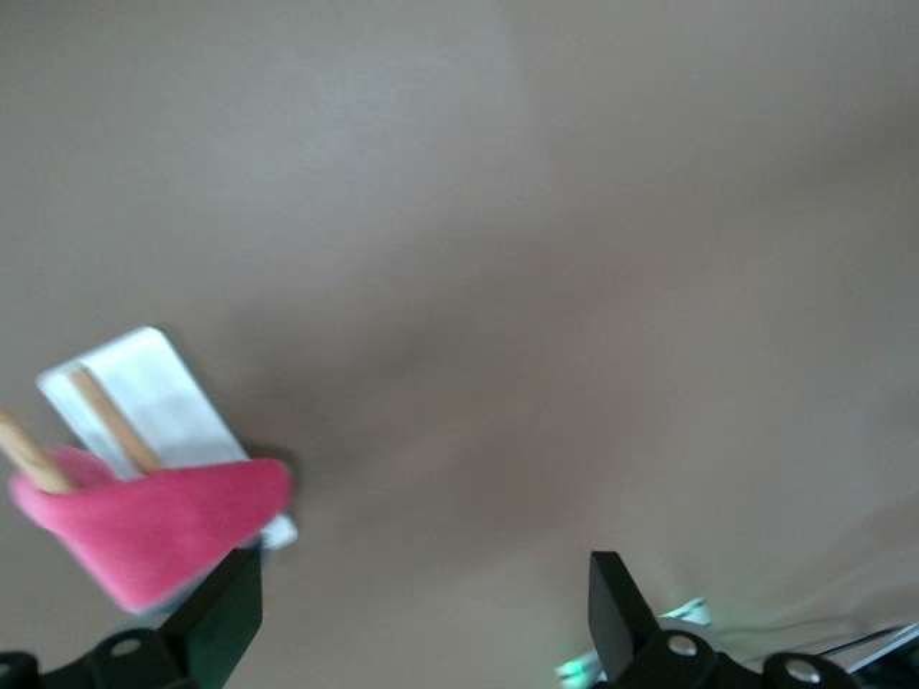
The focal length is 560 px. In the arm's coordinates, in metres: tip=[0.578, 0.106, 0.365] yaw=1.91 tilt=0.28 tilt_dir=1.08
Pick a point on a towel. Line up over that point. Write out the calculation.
Towel: pixel (150, 517)
Going straight down, the gripper lands at: (375, 306)
Error right in the picture ≈ -0.174 m
Error up in the picture ≈ -0.119 m
Picture right, in the arm's axes = (cos(yaw), sin(yaw)) = (cos(1.91), sin(1.91)) = (-0.333, 0.943)
Picture up, in the arm's axes = (-sin(yaw), cos(yaw)) = (-0.943, -0.333)
Move = error right * picture right + error up * picture up = -0.174 * (-0.333, 0.943) + (-0.119) * (-0.943, -0.333) = (0.170, -0.124) m
Target = tip + move = (0.578, 0.106) + (0.170, -0.124) = (0.748, -0.018) m
Distance to move = sqrt(0.170^2 + (-0.124)^2) = 0.210 m
Lined up before the move (within 0.02 m)? 0.210 >= 0.02, so no
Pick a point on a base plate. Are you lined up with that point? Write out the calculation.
Base plate: pixel (160, 395)
Going straight down, the gripper lands at: (375, 306)
Error right in the picture ≈ -0.194 m
Error up in the picture ≈ -0.066 m
Picture right, in the arm's axes = (cos(yaw), sin(yaw)) = (cos(1.91), sin(1.91)) = (-0.333, 0.943)
Picture up, in the arm's axes = (-sin(yaw), cos(yaw)) = (-0.943, -0.333)
Move = error right * picture right + error up * picture up = -0.194 * (-0.333, 0.943) + (-0.066) * (-0.943, -0.333) = (0.127, -0.161) m
Target = tip + move = (0.578, 0.106) + (0.127, -0.161) = (0.705, -0.055) m
Distance to move = sqrt(0.127^2 + (-0.161)^2) = 0.205 m
Lined up (within 0.02 m)? 0.205 >= 0.02, so no
